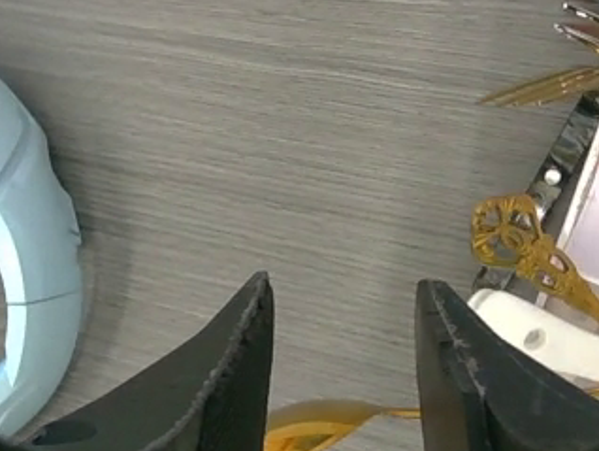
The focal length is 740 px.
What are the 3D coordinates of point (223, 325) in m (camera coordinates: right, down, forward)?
(-0.012, 0.016, 0.121)

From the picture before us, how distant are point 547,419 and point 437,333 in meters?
0.036

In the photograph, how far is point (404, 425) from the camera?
12.09 inches

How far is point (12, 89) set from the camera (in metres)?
0.389

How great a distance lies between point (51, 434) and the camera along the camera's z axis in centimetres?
7.8

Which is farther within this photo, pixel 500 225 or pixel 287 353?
pixel 287 353

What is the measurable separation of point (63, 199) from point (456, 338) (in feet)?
0.913

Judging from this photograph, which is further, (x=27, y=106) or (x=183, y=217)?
(x=27, y=106)

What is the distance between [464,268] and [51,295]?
176 millimetres

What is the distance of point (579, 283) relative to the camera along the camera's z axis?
20.1 cm

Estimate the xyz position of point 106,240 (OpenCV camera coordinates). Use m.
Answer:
(-0.091, 0.007, 0.363)

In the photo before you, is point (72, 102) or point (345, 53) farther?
point (72, 102)

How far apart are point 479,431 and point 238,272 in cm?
26.5

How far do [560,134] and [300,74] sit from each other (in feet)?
0.388

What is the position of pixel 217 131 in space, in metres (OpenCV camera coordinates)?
(-0.037, -0.044, 0.347)

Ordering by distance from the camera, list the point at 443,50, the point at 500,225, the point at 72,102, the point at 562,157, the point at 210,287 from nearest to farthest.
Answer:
the point at 500,225 → the point at 562,157 → the point at 443,50 → the point at 210,287 → the point at 72,102

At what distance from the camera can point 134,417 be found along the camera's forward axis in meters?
0.084

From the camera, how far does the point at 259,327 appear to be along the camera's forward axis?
0.412 feet

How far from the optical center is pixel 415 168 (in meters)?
0.313

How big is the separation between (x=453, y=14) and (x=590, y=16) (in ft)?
0.188

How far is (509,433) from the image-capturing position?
70mm

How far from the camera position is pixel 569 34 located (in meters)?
0.292

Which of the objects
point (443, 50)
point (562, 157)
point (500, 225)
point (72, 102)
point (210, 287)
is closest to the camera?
point (500, 225)
